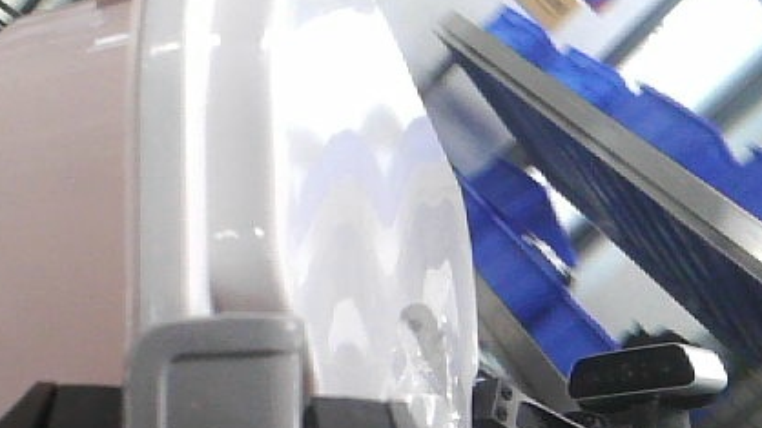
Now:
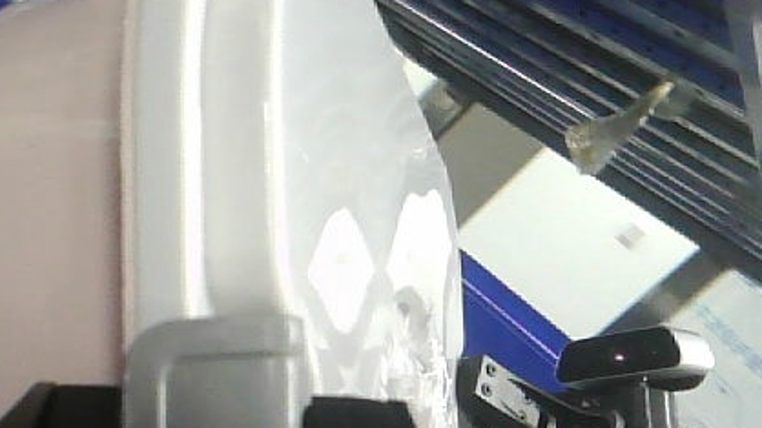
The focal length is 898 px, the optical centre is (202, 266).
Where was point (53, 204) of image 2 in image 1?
[59, 213]
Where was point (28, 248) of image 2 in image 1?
[34, 256]
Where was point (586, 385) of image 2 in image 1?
[598, 401]
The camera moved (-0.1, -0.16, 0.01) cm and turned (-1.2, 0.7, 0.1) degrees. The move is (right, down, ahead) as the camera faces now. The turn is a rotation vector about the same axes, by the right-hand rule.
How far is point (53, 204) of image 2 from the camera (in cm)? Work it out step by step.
In image 1: (59, 213)
Lens distortion: small
Without the rotation = (59, 213) rotated by (1.2, -0.7, -0.1) degrees = (47, 194)
Parallax in y = 194 - 204 = -10 px
Pixels from centre = 194 - 266 = -72 px
Depth = (focal length · move down - pixels from centre · move ahead) / parallax = (898 · (-0.16) - (-72) · 0.01) / (-10) = (-143.68 - (-0.72)) / (-10) = -142.96 / (-10) = 14.3 cm
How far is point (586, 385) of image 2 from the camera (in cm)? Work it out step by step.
In image 1: (598, 401)
Lens distortion: small
Without the rotation = (598, 401) rotated by (1.2, -0.7, -0.1) degrees = (584, 380)
Parallax in y = 380 - 385 = -5 px, too small to triangulate
Estimated depth ≈ 42.6 cm
